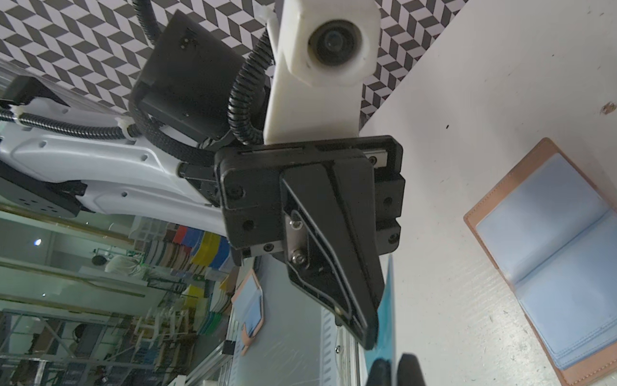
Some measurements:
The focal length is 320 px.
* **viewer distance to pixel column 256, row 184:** 6.4in.
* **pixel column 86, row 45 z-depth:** 24.2in.
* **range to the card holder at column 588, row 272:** 7.9in.
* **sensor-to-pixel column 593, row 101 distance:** 9.4in.
